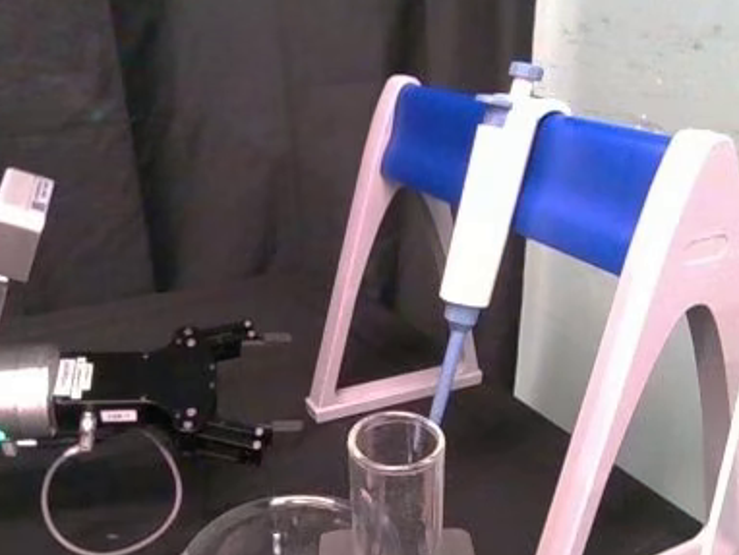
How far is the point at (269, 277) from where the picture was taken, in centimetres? 95.1 cm
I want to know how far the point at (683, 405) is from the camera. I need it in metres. 0.896 m
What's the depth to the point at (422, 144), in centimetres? 53.9 cm
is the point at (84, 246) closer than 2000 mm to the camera Yes
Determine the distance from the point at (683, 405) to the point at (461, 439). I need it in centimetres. 40.4 cm
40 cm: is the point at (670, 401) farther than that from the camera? Yes
